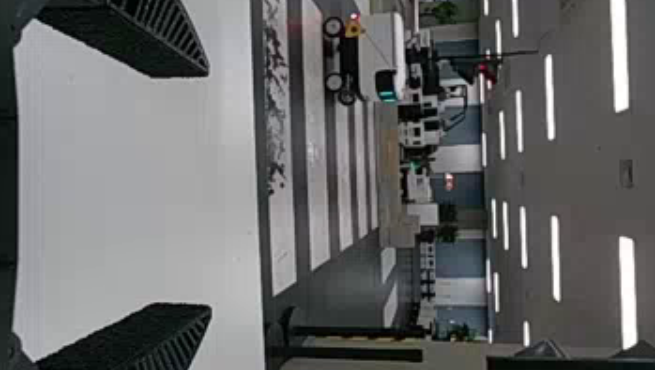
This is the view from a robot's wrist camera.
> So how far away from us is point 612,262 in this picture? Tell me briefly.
Close to 3.81 m.
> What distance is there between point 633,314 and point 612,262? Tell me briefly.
0.59 m
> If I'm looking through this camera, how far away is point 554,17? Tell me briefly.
The camera is 5.56 m from point 554,17.
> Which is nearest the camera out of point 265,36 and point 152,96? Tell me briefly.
Point 152,96 is closest.
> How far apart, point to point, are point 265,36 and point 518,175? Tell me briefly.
Roughly 7.57 m in a straight line.
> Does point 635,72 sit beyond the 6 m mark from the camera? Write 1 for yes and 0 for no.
0
